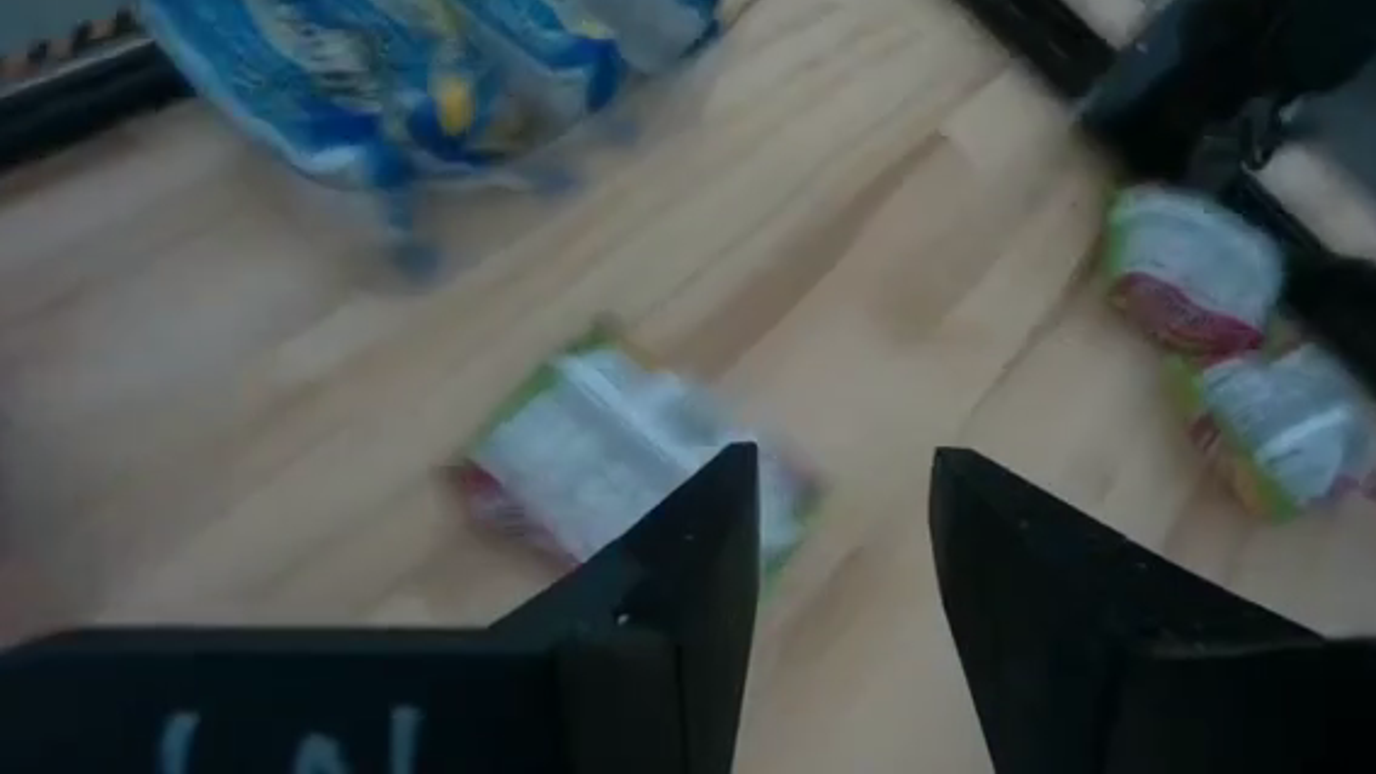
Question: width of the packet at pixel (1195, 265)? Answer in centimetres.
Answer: 11.7 cm

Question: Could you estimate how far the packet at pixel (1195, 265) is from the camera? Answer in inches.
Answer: 20.1 in

